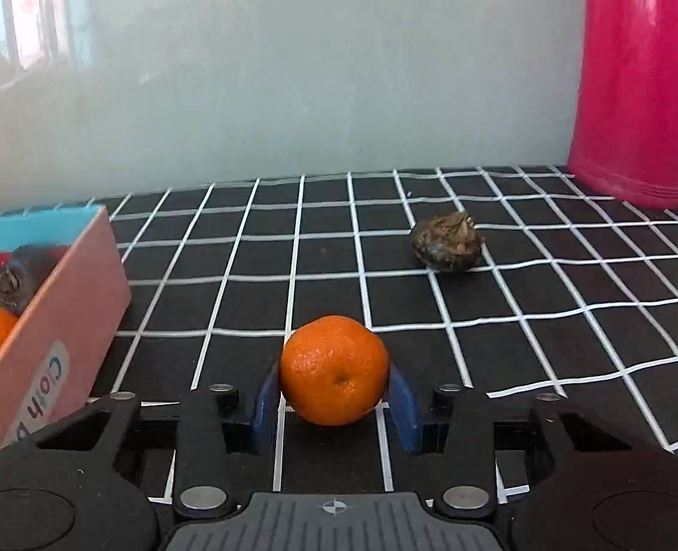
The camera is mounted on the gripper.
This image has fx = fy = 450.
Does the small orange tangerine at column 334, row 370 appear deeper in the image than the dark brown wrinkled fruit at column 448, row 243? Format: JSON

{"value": false}

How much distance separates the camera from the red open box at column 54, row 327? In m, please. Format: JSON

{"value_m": 0.153}

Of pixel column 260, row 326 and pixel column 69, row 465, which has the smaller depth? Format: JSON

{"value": "pixel column 69, row 465"}

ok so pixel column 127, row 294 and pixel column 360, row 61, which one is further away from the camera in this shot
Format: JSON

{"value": "pixel column 360, row 61"}

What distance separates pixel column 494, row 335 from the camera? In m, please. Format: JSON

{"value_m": 0.208}

